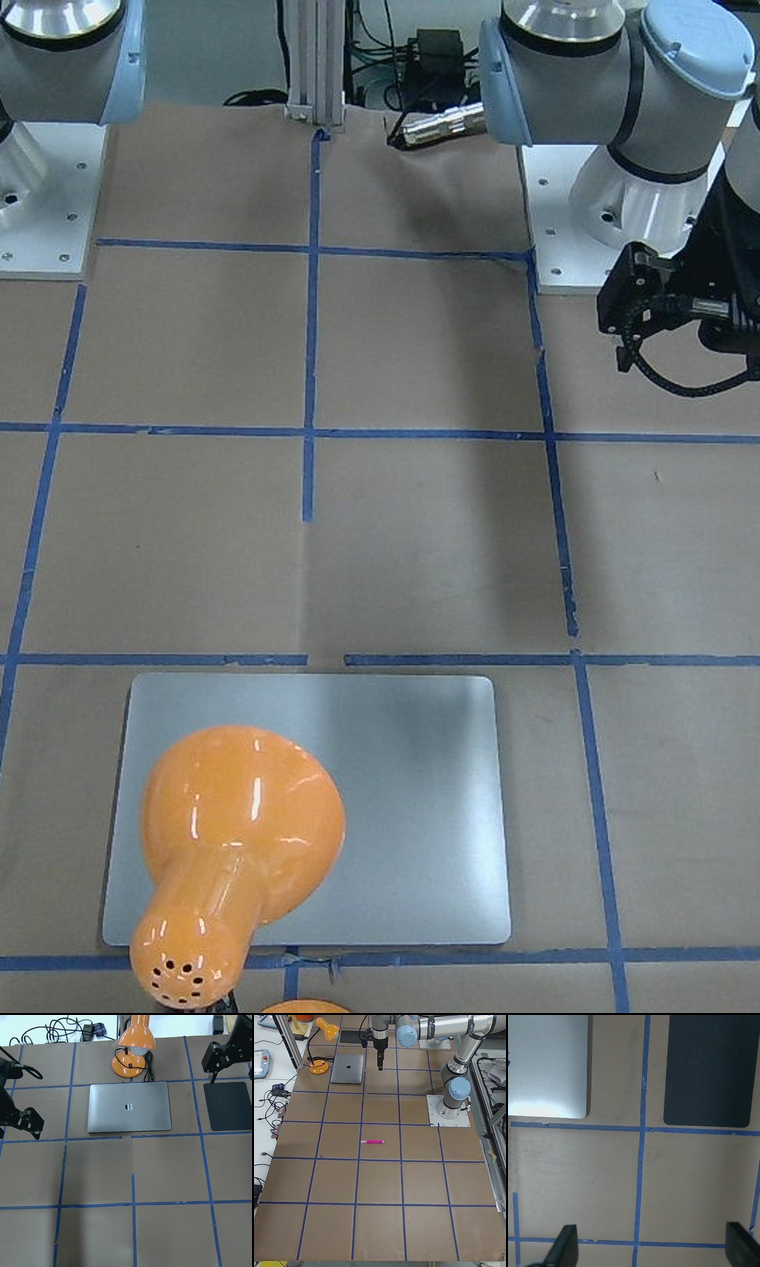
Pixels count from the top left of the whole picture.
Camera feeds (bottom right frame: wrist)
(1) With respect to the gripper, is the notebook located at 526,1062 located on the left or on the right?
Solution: Left.
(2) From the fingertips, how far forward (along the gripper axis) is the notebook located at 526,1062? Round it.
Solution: About 29 cm, forward only.
